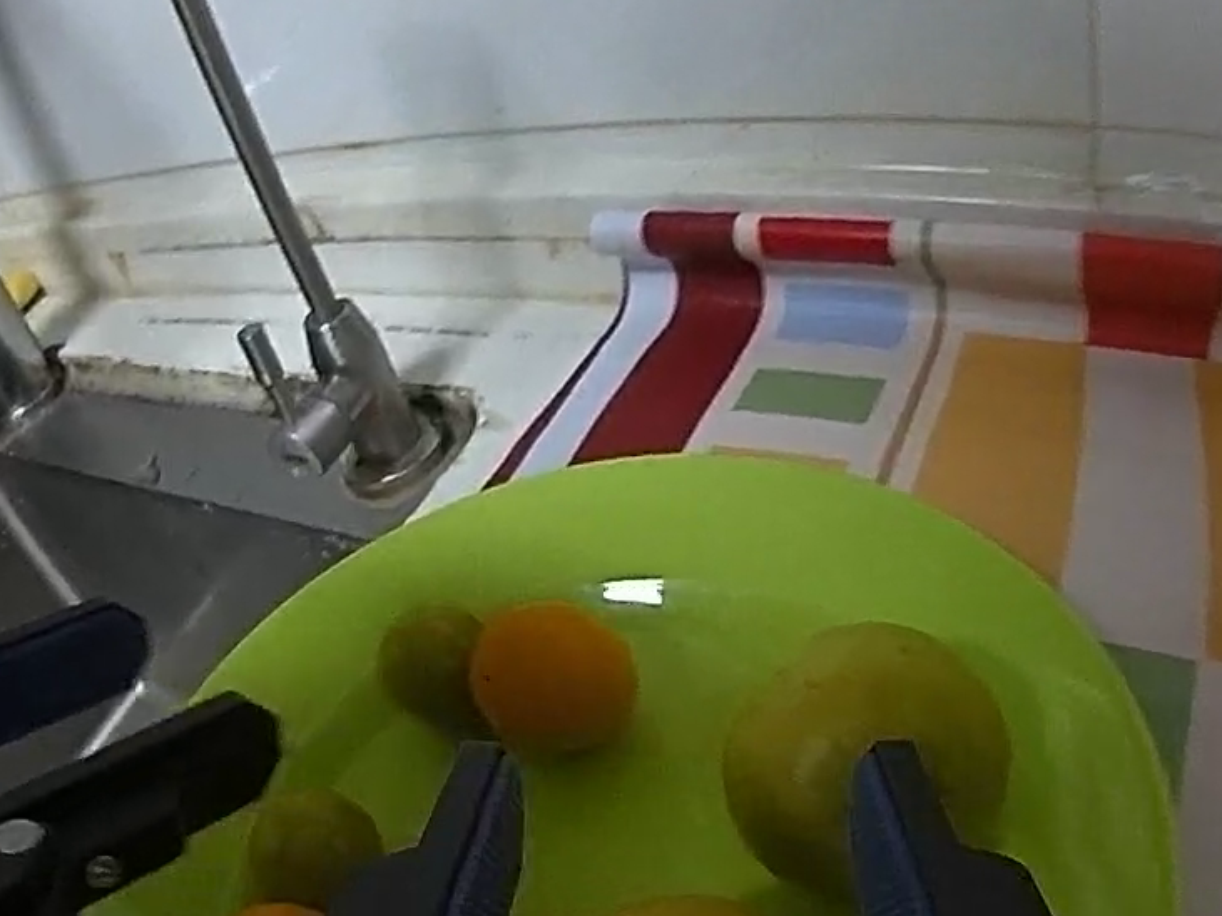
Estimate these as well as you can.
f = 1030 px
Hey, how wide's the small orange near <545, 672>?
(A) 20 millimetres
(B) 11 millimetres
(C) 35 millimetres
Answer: C
